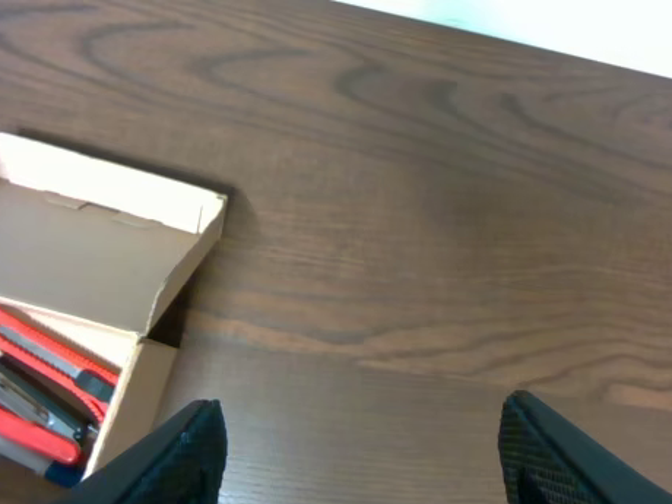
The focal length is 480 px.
Left/right offset of the red utility knife at pixel (21, 431) with respect to the end effector?
left: 24.6 centimeters
how far forward along the approach axis is the red utility knife at pixel (21, 431) relative to the finger tips
approximately 18.4 centimeters
